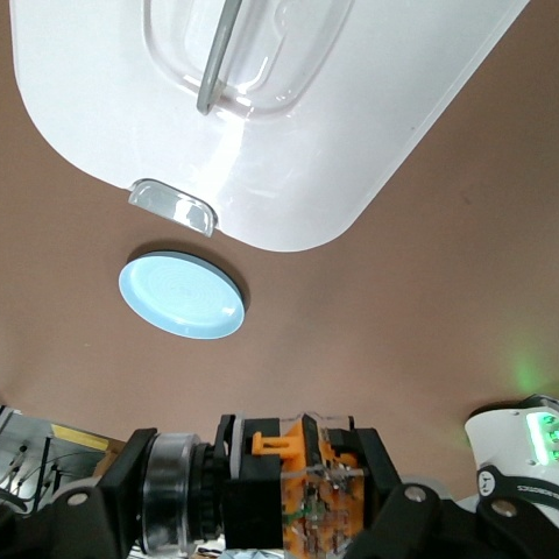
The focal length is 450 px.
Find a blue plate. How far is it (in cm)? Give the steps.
Position in the image: (178, 291)
Opposite edges: (120, 273), (244, 315)
Size in the image = sqrt((244 - 120)^2 + (315 - 273)^2) = 131 px
Physical size ≈ 18.2 cm
Distance from the camera = focal length * physical size / size in the image = 450 * 18.2 / 131 = 62.5 cm
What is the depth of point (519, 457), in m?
0.67
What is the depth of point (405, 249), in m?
0.53
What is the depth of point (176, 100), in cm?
26.7
